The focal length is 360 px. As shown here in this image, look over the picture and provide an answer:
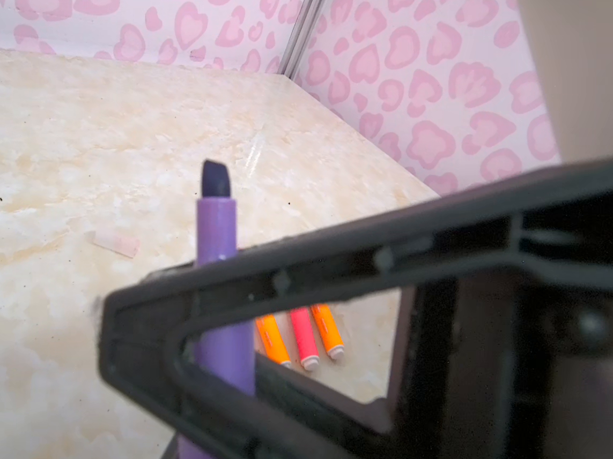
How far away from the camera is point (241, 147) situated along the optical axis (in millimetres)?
518

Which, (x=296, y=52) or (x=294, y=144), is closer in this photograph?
(x=294, y=144)

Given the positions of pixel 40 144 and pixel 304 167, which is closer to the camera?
pixel 40 144

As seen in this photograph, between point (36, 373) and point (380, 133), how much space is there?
2.506 feet

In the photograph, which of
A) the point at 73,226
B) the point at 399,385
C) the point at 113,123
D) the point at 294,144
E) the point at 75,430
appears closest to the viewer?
the point at 399,385

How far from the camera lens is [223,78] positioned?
2.255ft

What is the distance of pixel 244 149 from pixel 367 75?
419 millimetres

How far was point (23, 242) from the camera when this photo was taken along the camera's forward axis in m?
0.247

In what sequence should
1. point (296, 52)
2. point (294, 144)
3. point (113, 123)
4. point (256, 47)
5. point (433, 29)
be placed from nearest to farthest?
point (113, 123) < point (294, 144) < point (433, 29) < point (256, 47) < point (296, 52)

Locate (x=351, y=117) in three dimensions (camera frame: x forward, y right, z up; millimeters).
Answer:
(861, 92, 238)

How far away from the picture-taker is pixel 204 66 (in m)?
0.728

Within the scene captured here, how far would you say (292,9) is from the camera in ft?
2.688

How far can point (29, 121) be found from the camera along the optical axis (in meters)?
0.347

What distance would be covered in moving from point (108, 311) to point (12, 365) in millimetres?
203

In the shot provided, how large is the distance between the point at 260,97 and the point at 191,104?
7.33 inches

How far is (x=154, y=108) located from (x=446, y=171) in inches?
21.99

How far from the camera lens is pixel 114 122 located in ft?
1.374

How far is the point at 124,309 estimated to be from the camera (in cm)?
5.9

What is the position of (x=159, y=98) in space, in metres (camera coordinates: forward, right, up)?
(0.516, -0.222, 0.185)

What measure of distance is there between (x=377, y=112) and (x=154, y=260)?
649mm

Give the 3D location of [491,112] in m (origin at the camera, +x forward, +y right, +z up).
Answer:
(0.711, 0.313, 0.191)

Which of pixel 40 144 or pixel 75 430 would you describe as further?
pixel 40 144

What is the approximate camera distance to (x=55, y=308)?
225mm
